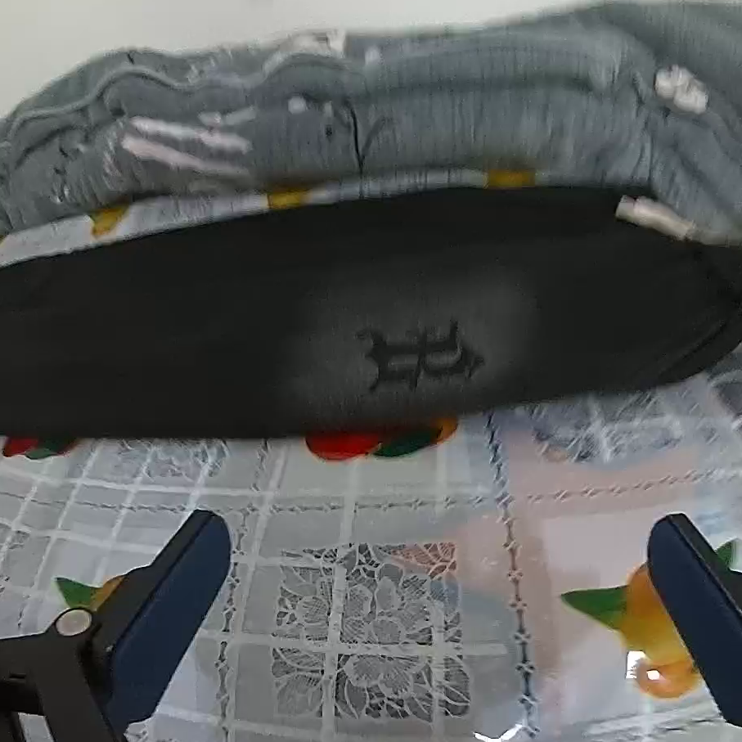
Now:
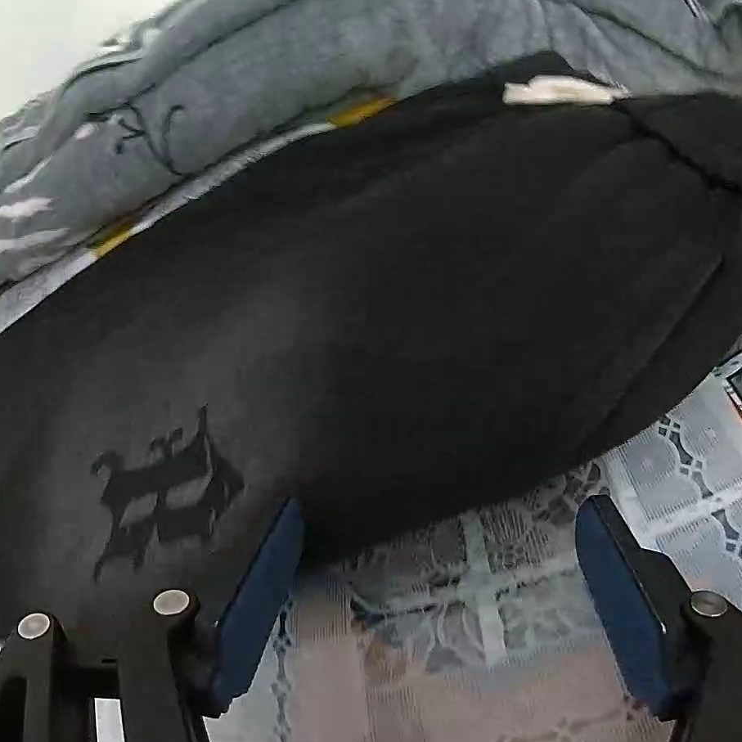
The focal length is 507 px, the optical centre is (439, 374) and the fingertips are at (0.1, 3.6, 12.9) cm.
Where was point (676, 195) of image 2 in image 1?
[708, 291]
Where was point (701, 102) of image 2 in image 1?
[731, 252]
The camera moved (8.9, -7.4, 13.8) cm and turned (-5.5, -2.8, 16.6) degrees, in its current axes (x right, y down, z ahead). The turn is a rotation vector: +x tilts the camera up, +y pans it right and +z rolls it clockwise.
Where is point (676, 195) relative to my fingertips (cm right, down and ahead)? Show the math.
In image 1: (708, 291)
Lens distortion: too large to triangulate
Estimated depth ≈ 14.2 cm
Right of the camera ≈ 7.6 cm
Down from the camera ≈ -5.7 cm
From the fingertips = (right, down, depth) − fingertips = (7.6, -5.7, 14.2) − (0.1, 3.6, 12.9) = (7.5, -9.3, 1.3) cm
Is that point where the fingertips would close? no
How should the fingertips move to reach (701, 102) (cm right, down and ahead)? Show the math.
In image 1: (731, 252)
Lens distortion: too large to triangulate
Estimated depth ≈ 15.5 cm
Right of the camera ≈ 10.1 cm
Down from the camera ≈ -10.4 cm
From the fingertips = (right, down, depth) − fingertips = (10.1, -10.4, 15.5) − (0.1, 3.6, 12.9) = (10.0, -14.0, 2.6) cm
Is that point where the fingertips would close? no
